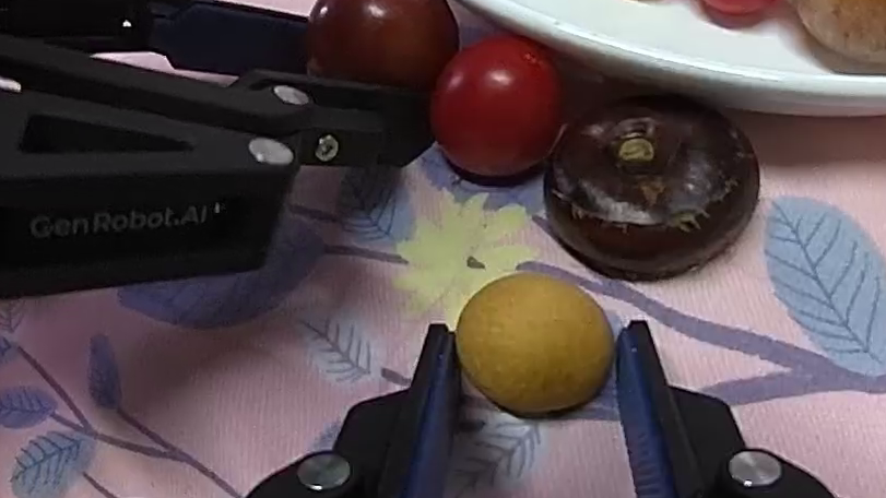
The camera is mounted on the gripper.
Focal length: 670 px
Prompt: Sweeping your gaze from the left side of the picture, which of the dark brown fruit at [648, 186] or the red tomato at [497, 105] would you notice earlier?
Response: the red tomato

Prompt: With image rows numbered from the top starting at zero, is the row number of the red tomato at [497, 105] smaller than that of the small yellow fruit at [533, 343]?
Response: yes

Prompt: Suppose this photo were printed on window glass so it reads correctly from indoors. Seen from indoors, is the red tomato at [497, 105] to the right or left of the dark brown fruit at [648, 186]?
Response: left

